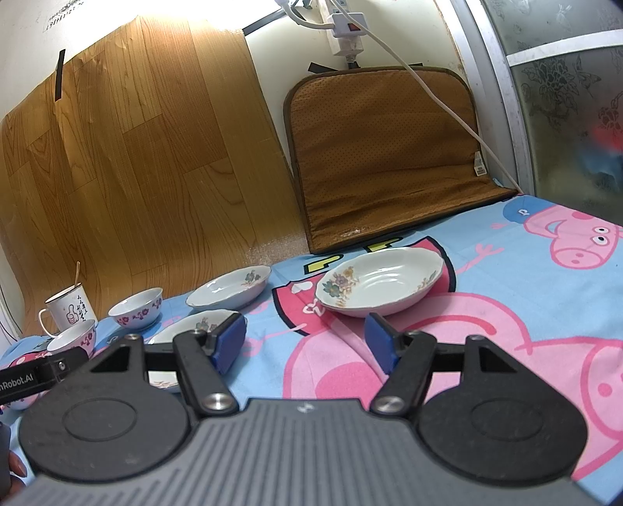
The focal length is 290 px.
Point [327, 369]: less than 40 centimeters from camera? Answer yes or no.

Yes

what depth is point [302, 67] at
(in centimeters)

42.3 centimeters

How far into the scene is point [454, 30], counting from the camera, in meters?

0.396 meters

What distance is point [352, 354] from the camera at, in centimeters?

19.2 centimeters

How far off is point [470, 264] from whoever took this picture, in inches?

9.6 inches

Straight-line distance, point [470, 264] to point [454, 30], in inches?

19.6 inches

